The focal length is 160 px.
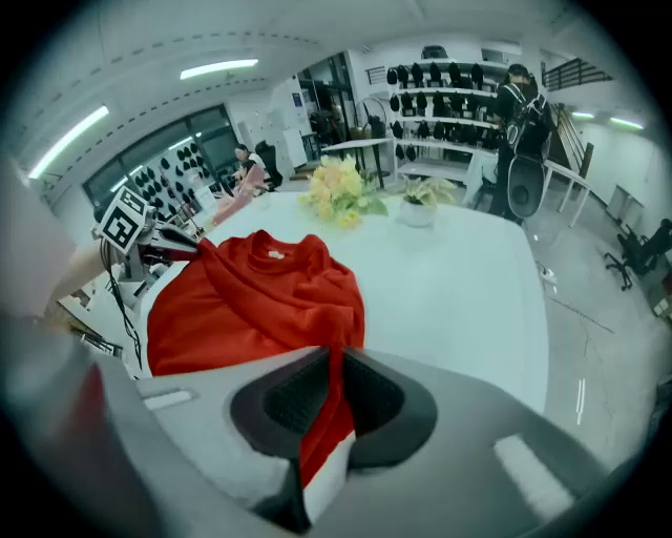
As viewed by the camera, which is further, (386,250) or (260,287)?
(386,250)

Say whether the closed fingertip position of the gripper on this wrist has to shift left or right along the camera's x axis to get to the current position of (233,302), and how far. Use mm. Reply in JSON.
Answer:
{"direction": "left", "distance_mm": 128}

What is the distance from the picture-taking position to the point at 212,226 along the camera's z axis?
155.5 centimetres

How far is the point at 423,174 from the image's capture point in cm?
227.3

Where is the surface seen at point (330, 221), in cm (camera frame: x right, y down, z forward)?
(-1.0, -9.8, 31.2)

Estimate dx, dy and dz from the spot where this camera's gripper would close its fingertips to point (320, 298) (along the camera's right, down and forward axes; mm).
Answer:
(-8, -22, 60)

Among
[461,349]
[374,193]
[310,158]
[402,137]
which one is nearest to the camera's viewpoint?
[461,349]

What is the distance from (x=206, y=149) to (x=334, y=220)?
14.886 feet

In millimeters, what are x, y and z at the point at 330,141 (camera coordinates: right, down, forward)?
(-162, -4329, 4490)

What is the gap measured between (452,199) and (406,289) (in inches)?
6.09

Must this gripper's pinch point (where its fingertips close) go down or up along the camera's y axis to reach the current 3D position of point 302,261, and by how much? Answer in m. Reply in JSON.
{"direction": "up", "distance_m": 0.065}

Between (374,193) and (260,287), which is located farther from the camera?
(374,193)

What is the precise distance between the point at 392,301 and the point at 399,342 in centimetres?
4.8

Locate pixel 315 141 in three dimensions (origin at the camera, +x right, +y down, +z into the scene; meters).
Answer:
(-0.612, -4.036, 4.169)

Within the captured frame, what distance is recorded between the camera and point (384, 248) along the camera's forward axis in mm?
232

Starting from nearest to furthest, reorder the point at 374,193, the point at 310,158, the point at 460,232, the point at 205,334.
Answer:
the point at 205,334 < the point at 460,232 < the point at 374,193 < the point at 310,158

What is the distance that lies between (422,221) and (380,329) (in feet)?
0.605

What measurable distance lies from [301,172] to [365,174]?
162.98 inches

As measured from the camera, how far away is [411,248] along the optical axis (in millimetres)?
220

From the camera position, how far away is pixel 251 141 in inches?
107.80

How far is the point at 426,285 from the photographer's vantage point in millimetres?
175

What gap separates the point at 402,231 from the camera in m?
0.247

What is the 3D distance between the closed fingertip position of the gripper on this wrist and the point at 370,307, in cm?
8.4

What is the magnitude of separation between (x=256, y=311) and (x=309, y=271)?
83 mm

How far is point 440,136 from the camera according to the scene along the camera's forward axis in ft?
5.332

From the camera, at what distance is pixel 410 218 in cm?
23.9

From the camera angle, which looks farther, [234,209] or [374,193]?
[234,209]
